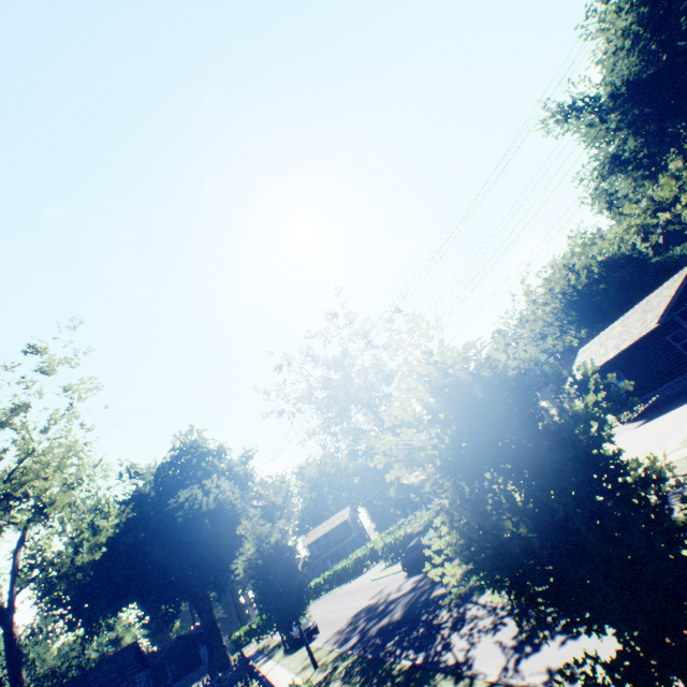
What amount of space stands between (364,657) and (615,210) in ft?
222

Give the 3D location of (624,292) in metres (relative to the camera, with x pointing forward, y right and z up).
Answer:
(47.00, 38.41, 6.98)

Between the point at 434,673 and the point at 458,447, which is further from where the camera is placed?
the point at 434,673

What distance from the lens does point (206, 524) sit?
3509 centimetres

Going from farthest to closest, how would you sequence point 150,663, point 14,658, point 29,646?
1. point 29,646
2. point 150,663
3. point 14,658

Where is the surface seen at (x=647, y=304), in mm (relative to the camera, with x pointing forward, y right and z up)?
(27031, 23948, 3083)

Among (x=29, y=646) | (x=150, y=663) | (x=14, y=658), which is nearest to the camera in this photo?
(x=14, y=658)

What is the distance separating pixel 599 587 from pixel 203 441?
172 ft

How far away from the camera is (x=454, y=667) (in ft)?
29.8

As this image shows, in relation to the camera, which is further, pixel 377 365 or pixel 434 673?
pixel 377 365

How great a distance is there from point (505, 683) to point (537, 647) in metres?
1.23

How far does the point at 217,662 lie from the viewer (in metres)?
36.7

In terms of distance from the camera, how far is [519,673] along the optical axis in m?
7.25

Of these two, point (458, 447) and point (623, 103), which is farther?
point (623, 103)

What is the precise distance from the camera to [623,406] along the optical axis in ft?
89.2

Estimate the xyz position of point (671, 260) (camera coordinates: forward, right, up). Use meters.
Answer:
(47.25, 45.11, 11.44)

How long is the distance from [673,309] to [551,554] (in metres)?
23.4

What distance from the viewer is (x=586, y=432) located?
10.6 ft

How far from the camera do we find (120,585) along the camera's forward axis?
32.8m

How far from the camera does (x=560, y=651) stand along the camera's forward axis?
7.08 metres

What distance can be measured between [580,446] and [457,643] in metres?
10.4

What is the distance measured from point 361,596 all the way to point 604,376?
88.9 feet

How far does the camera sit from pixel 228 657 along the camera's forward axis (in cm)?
3734
